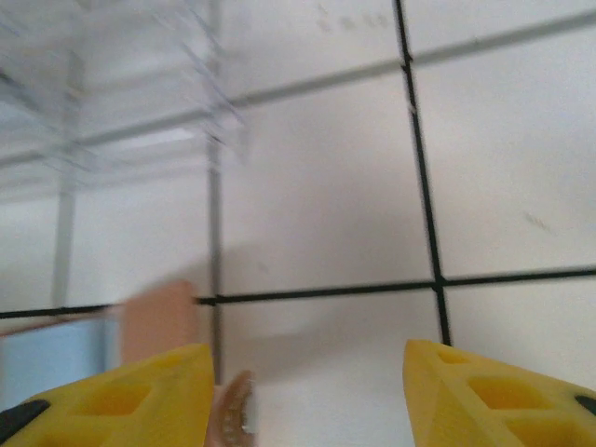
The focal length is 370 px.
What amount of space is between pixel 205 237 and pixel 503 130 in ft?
0.46

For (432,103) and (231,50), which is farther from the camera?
(231,50)

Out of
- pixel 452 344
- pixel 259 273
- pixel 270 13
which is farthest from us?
pixel 270 13

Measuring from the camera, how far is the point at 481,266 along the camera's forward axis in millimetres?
141

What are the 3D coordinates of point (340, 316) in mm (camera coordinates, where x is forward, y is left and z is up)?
(154, -18, -37)

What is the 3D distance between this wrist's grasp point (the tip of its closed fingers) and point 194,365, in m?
0.03

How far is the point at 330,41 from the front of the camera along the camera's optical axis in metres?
0.18

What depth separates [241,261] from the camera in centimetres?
17.3

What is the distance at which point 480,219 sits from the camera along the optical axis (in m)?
0.14

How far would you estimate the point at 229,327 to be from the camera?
0.17 meters

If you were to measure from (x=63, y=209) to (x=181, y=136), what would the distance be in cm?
8.6

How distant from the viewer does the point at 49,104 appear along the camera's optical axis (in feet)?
0.77

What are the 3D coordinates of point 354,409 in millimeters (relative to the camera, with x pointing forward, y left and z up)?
(146, -23, -72)

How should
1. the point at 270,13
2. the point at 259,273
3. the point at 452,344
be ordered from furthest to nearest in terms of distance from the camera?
the point at 270,13 → the point at 259,273 → the point at 452,344

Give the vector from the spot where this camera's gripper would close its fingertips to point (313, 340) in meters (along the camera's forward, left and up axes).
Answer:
(0.063, -0.005, -0.013)

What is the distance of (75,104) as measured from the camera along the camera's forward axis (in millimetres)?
228

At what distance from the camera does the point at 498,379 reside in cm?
7.0

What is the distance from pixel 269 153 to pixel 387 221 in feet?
0.22

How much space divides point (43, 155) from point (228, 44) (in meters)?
0.14

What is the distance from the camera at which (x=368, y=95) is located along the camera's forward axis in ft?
0.55

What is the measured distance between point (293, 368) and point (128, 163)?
0.14m

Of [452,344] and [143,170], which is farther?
[143,170]

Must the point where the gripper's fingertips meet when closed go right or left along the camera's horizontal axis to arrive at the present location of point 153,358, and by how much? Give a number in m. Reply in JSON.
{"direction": "left", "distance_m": 0.034}

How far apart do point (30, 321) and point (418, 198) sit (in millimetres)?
220

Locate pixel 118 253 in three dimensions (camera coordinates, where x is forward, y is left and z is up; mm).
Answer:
(197, 96, -14)

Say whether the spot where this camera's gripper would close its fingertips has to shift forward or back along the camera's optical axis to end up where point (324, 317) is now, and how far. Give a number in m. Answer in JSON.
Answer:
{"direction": "forward", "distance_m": 0.063}

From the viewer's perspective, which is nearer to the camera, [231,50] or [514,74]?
[514,74]
